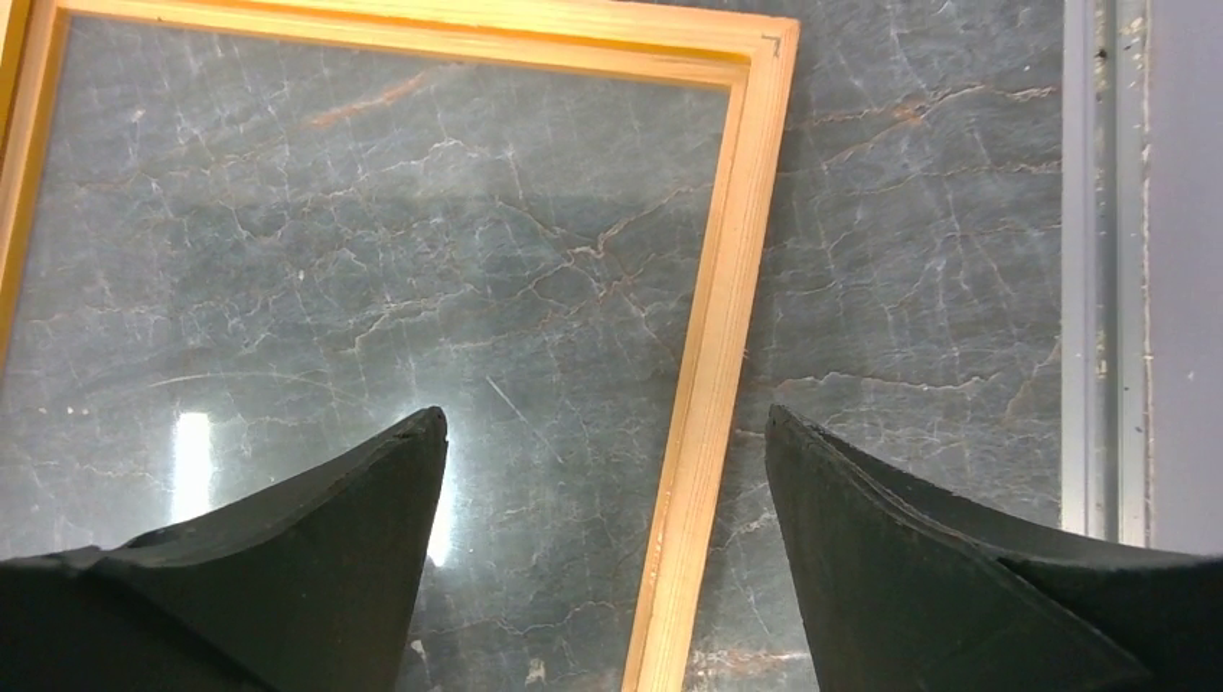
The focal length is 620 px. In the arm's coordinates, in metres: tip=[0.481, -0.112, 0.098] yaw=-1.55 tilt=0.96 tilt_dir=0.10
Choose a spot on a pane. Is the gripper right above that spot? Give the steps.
Pane: at (358, 237)
Spot straight below the gripper: (632, 410)
Offset right in the image ≈ -0.112 m
Offset up in the image ≈ 0.070 m
Image right, in the arm's axes = (cos(yaw), sin(yaw)) = (cos(-1.55), sin(-1.55)) = (0.021, -1.000)
Image up, in the arm's axes = (-sin(yaw), cos(yaw)) = (1.000, 0.021)
Move = offset right × image right + offset up × image up = -0.112 × (0.021, -1.000) + 0.070 × (1.000, 0.021) = (0.068, 0.113) m
New position = tip + move = (0.481, -0.112) + (0.068, 0.113) = (0.549, 0.001) m
Distance to move = √(0.068² + 0.113²) = 0.132 m
Lined up (within 0.02 m)? 0.132 ≥ 0.02, so no
